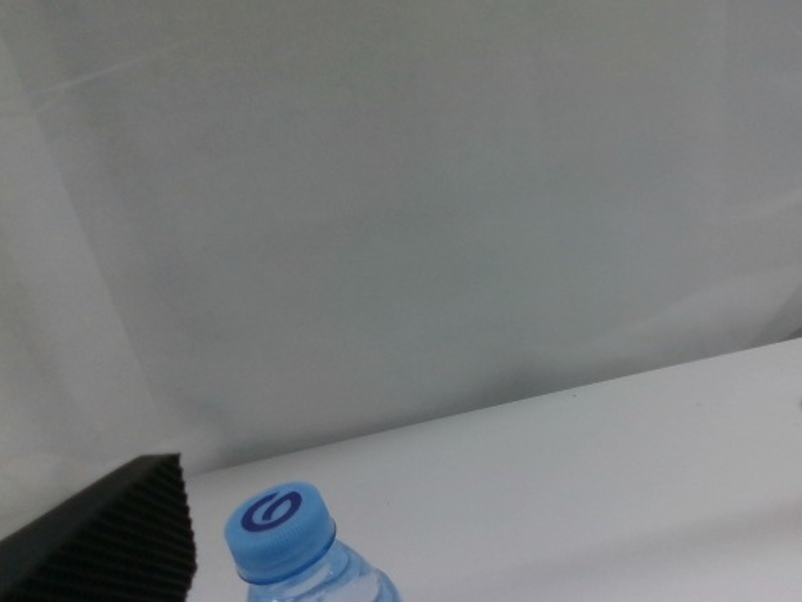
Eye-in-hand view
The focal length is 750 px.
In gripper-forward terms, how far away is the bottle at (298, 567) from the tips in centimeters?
8.3
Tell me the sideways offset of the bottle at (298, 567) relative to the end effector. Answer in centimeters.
left: 5.9
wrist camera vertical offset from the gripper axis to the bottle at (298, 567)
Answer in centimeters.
down: 7.9
